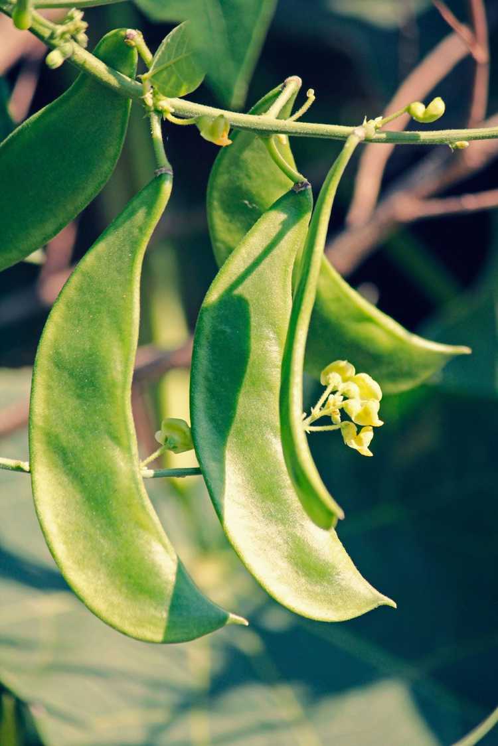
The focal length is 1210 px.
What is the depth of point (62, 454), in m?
0.22
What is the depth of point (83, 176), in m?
0.23
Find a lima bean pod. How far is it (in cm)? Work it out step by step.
Location: (103, 446)
Endpoints: (100, 237), (126, 632)
Span in the image = sqrt((126 - 100)^2 + (632 - 237)^2) = 396 px
True span: about 7.1 cm
Distance from the camera = focal length * true span / span in the image = 1210 * 7.1 / 396 = 21.7 cm
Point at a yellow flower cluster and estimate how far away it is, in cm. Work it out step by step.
Location: (349, 403)
Endpoints: (335, 360), (362, 455)
Span in the image = sqrt((362 - 335)^2 + (455 - 360)^2) = 99 px
True span: about 1.9 cm
Distance from the camera = focal length * true span / span in the image = 1210 * 1.9 / 99 = 23.2 cm
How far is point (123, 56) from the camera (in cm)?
21.6
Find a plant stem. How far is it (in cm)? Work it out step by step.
Location: (158, 143)
Endpoints: (152, 111), (163, 172)
Span in the image = sqrt((163 - 152)^2 + (172 - 111)^2) = 62 px
True span: about 1.1 cm
Distance from the camera = focal length * true span / span in the image = 1210 * 1.1 / 62 = 21.5 cm
